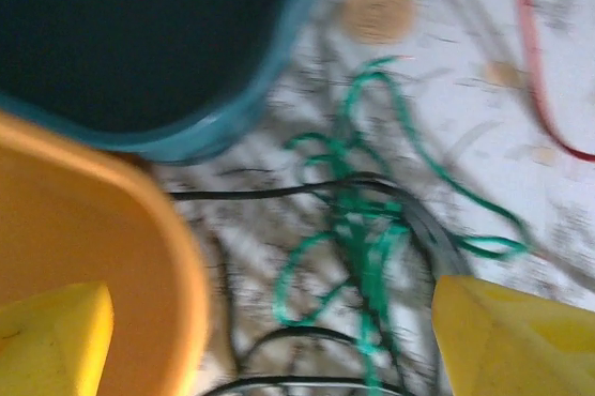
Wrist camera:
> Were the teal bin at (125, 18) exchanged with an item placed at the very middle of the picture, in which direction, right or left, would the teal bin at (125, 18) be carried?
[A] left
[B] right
B
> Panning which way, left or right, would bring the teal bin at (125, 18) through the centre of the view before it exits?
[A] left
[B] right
A
